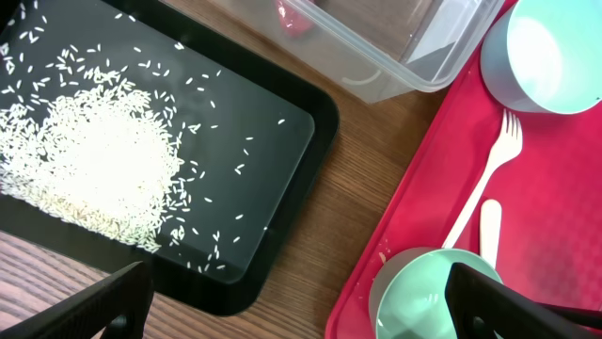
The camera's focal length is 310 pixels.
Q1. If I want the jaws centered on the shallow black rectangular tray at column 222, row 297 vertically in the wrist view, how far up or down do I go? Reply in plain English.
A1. Offset is 12.6 centimetres down.

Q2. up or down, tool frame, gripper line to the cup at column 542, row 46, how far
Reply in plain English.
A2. Around 4.9 centimetres up, I think.

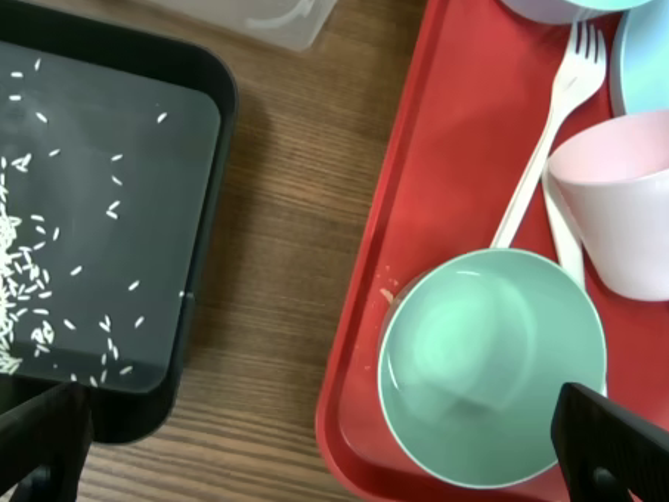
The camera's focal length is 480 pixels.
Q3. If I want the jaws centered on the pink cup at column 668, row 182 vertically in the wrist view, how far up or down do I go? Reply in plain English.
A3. Offset is 0.1 centimetres up.

